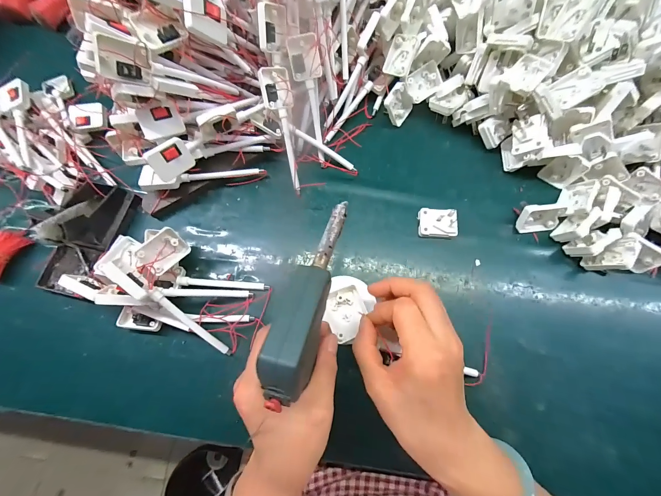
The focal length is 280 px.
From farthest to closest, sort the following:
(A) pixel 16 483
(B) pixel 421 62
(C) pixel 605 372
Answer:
(A) pixel 16 483, (B) pixel 421 62, (C) pixel 605 372

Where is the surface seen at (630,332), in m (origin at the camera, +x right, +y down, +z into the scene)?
(0.350, 0.098, 0.330)

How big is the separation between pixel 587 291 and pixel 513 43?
31.3cm

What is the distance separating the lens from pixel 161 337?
1.119ft

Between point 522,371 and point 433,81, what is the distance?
39.3 centimetres

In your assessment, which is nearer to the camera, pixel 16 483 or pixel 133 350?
pixel 133 350

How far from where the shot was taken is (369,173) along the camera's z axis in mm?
404

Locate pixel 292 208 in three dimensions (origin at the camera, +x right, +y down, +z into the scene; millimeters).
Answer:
(-52, -54, 387)

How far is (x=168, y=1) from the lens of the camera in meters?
0.287

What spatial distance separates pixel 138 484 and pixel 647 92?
58.55 inches

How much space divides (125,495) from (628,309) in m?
1.328

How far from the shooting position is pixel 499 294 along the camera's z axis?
0.348m

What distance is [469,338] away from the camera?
33.1cm

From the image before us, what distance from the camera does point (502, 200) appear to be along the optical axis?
0.384 meters

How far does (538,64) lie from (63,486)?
158.4 cm

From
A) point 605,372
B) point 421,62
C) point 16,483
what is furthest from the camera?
point 16,483

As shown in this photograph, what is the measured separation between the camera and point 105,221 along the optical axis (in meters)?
0.367

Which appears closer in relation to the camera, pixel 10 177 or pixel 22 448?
pixel 10 177

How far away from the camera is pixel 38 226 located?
1.043 feet

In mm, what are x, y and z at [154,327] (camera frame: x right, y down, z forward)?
(-207, 93, 333)

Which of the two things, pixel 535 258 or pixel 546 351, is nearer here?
pixel 546 351

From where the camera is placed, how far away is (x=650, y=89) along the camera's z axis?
14.37 inches

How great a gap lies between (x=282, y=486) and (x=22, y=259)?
44.2 centimetres
